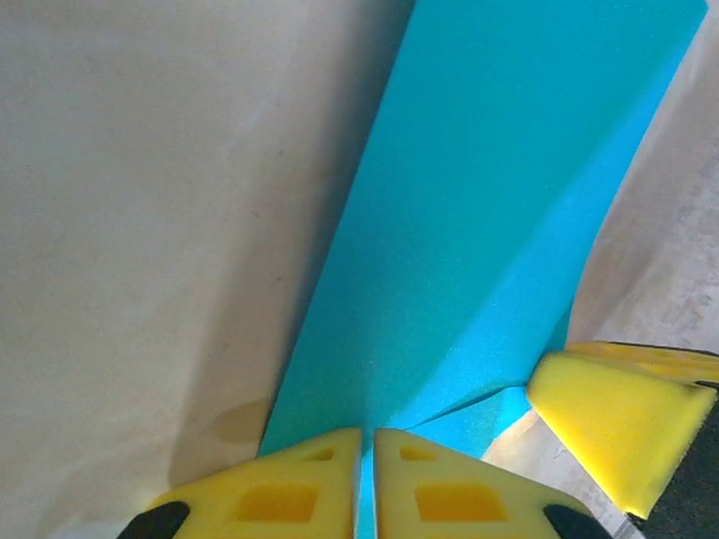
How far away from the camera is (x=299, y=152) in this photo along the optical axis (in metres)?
0.061

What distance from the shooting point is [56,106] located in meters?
0.042

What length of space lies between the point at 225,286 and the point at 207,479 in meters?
0.029

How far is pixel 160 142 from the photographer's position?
0.162 feet

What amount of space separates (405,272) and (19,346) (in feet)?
0.178

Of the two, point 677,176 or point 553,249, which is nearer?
point 553,249

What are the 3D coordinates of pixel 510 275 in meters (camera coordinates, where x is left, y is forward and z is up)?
(-0.033, 0.109, -0.001)

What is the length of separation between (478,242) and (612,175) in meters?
0.053

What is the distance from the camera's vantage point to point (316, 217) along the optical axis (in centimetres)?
6.7

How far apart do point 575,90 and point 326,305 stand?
2.56 inches

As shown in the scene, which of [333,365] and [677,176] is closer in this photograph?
[333,365]

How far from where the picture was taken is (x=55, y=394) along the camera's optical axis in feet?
0.169

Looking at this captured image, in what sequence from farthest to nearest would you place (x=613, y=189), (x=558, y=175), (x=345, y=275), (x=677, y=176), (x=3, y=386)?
1. (x=677, y=176)
2. (x=613, y=189)
3. (x=558, y=175)
4. (x=345, y=275)
5. (x=3, y=386)

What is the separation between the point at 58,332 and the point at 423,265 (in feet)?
0.181

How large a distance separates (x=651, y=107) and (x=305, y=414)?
113 mm

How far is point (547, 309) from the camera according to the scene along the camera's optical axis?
0.431ft

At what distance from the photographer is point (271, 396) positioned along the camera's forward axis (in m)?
0.074

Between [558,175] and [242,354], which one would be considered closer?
[242,354]

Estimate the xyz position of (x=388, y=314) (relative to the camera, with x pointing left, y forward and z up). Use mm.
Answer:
(-5, 85, -8)

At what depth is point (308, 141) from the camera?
6.1 cm

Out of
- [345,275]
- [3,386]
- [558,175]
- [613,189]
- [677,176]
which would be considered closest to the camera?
[3,386]

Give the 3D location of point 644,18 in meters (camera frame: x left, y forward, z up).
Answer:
(-0.059, 0.103, 0.052)

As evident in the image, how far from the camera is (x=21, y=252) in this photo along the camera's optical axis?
4.4cm
